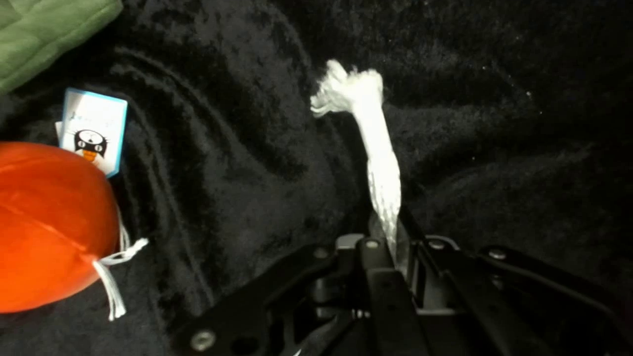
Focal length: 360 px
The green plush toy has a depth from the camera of 15.3 centimetres.
